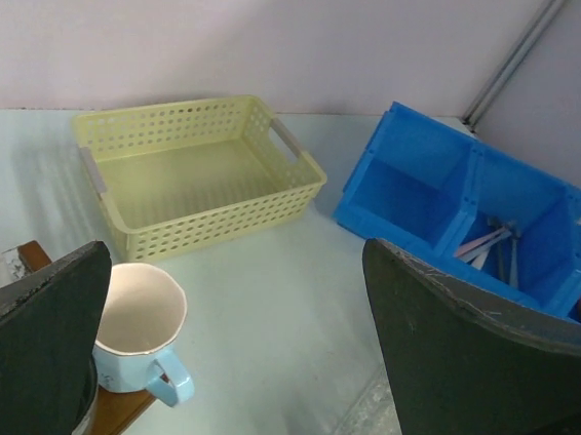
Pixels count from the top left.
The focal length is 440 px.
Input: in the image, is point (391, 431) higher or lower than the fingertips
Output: lower
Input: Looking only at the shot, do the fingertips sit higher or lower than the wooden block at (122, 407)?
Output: higher
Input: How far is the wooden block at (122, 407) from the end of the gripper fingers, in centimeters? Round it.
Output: 32 centimeters
